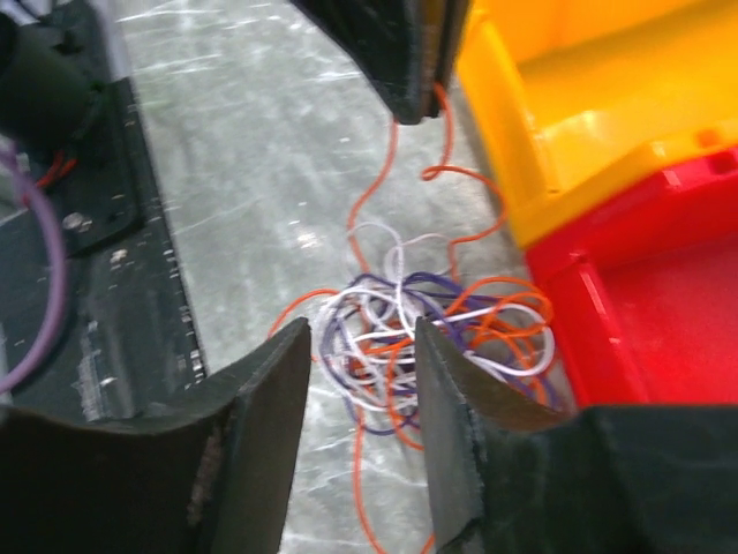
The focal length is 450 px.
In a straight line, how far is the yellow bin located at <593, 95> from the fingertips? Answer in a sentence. I'd put it at 181 mm.
